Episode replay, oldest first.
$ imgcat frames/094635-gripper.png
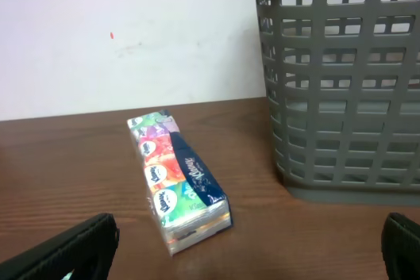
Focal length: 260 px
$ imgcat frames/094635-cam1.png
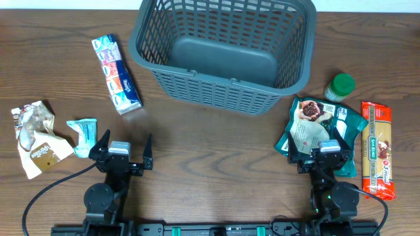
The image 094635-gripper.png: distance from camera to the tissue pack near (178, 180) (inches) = 11
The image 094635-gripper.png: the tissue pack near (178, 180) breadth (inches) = 3
